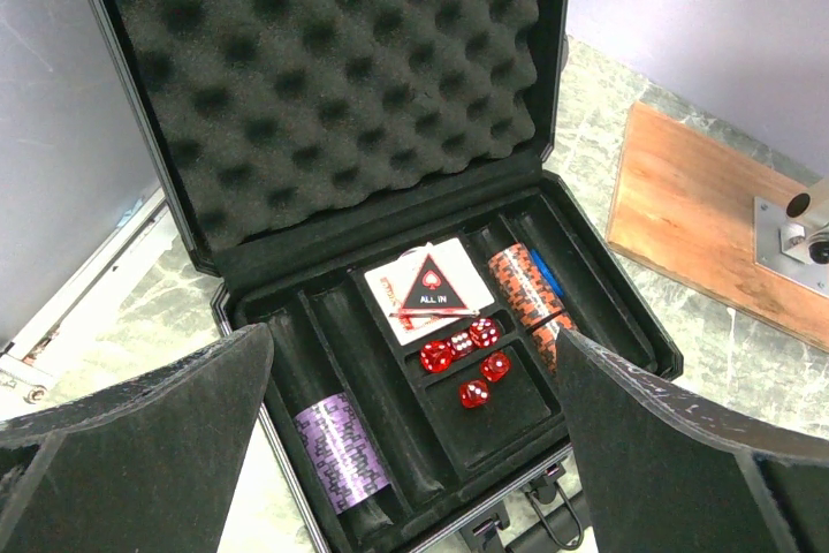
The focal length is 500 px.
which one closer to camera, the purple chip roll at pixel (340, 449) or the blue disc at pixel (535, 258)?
the purple chip roll
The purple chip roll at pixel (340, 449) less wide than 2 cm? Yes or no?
no
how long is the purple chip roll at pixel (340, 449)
~2.6 in
